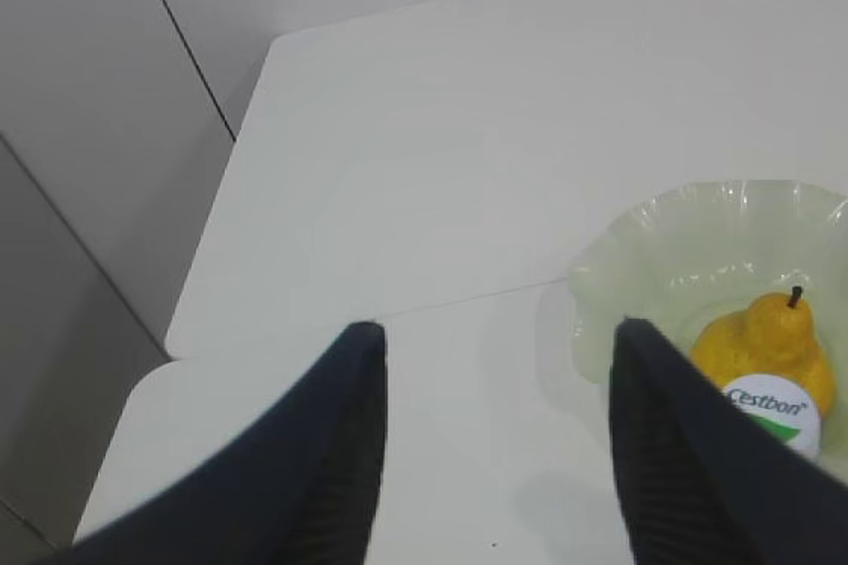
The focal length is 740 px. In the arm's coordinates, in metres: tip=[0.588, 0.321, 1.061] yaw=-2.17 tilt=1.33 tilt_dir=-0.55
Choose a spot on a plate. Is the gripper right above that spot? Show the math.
Plate: at (679, 250)
Spot straight below the gripper: below the image
Error right in the image ~ 0.090 m
Error up in the image ~ 0.316 m
Image right, in the arm's axes = (cos(yaw), sin(yaw)) = (cos(-2.17), sin(-2.17)) = (-0.564, -0.826)
Image up, in the arm's axes = (-sin(yaw), cos(yaw)) = (0.826, -0.564)
Move = error right * image right + error up * image up = 0.090 * (-0.564, -0.826) + 0.316 * (0.826, -0.564) = (0.210, -0.253) m
New position = tip + move = (0.588, 0.321) + (0.210, -0.253) = (0.798, 0.068) m
Distance to move = sqrt(0.210**2 + (-0.253)**2) = 0.329 m
Lined up (within 0.02 m)? 0.329 >= 0.02, so no
